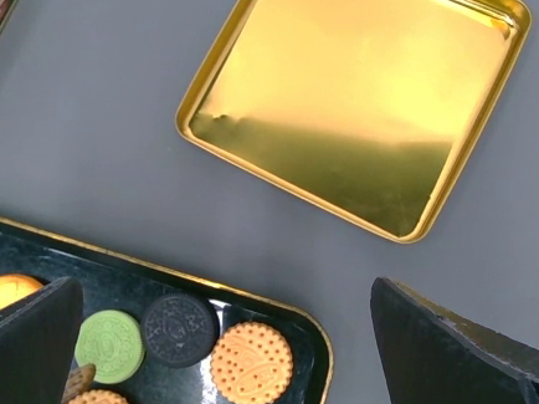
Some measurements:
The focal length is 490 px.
Should the gripper head left in the camera's view if it wants to get sideways closer to the green disc at (108, 342)? Yes.
If the gripper must avoid moving toward the green disc at (108, 342), should it shift left or right in the camera image? Right.
Does the left side of the frame lie nearer to the black disc at (180, 330) than the right side does? Yes.
